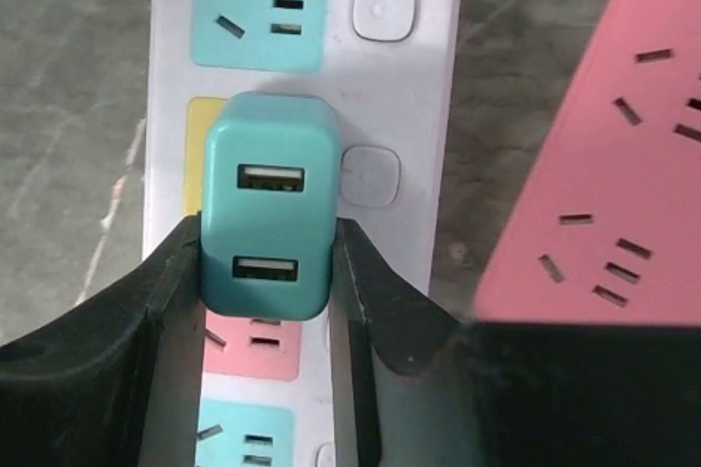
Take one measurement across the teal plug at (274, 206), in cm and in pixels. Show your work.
Actual span ≈ 2.7 cm
Edges: (202, 201), (336, 211)
Apparent span = sqrt((336 - 202)^2 + (211 - 201)^2) = 134 px
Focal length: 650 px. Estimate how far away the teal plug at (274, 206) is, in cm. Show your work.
Distance from the camera = focal length * actual span / apparent span = 650 * 2.7 / 134 = 13.1 cm
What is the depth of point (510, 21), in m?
0.186
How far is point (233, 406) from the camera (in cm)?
17.6
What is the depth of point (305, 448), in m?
0.177
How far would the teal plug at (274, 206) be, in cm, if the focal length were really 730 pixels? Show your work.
Distance from the camera = focal length * actual span / apparent span = 730 * 2.7 / 134 = 14.7 cm
